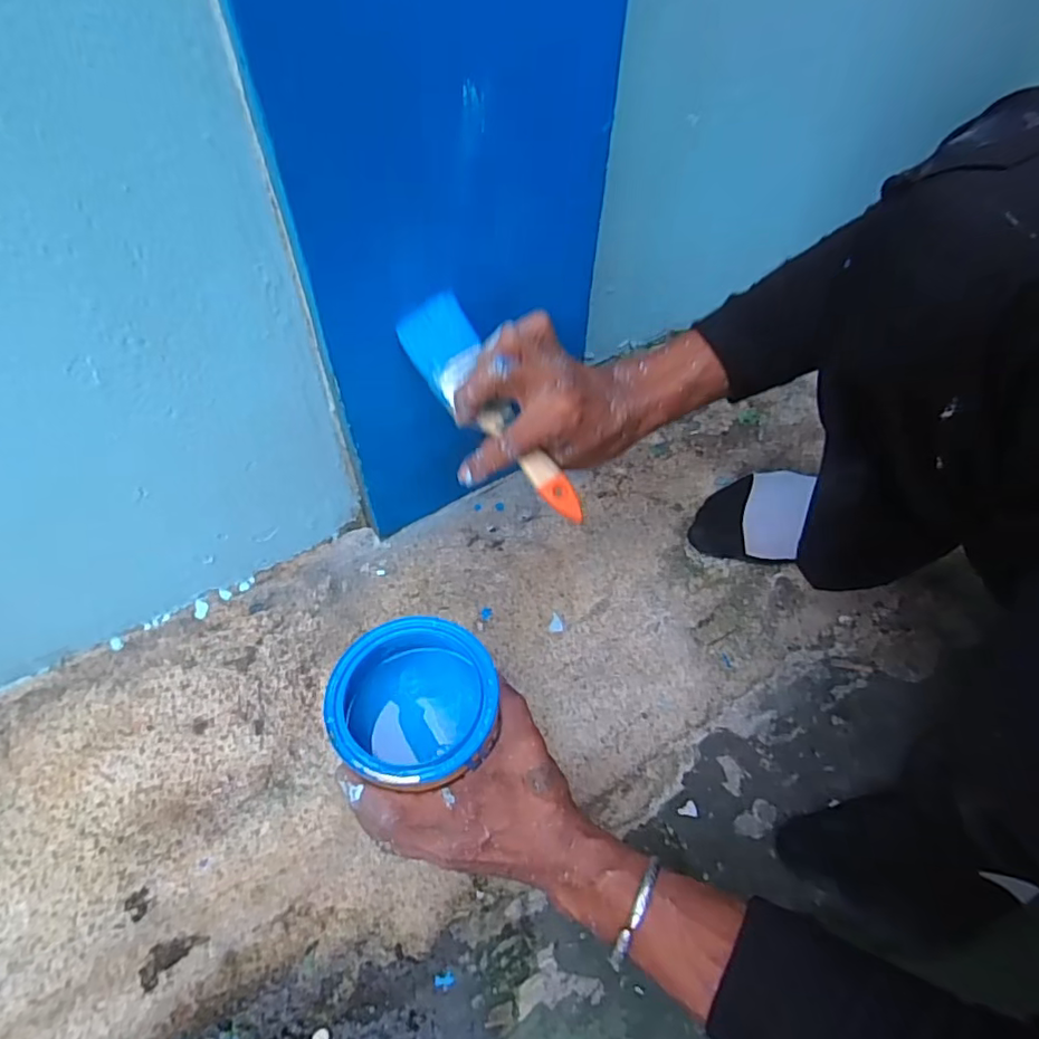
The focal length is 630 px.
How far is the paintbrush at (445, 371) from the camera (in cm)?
44.6
